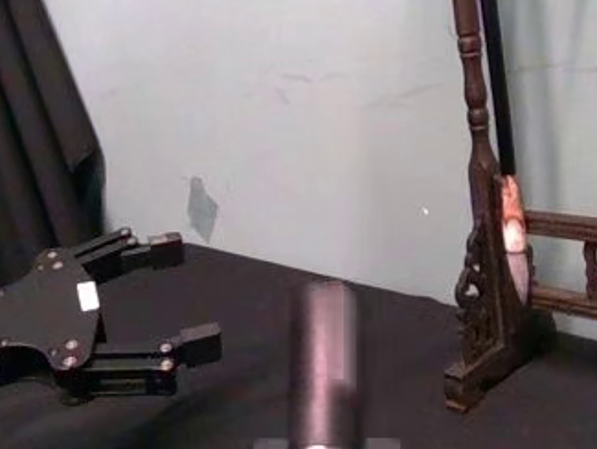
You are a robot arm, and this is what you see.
### Can you tell me which is farther away, point 202,278 or the spot at 326,425? Answer in a sentence.
Point 202,278 is farther.

### quick q: point 206,243 under 200 cm from the cam?
Yes

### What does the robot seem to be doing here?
Perhaps reaching for the upright cylinder

### Compare the depth of point 572,341 and point 564,230; which is closer to the camera? Tell me briefly.
Point 564,230, by the look of it.

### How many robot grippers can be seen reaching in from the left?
One

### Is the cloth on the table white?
No, it's black

### Range to point 496,177? Answer in a sentence.
That's 39.6 cm.

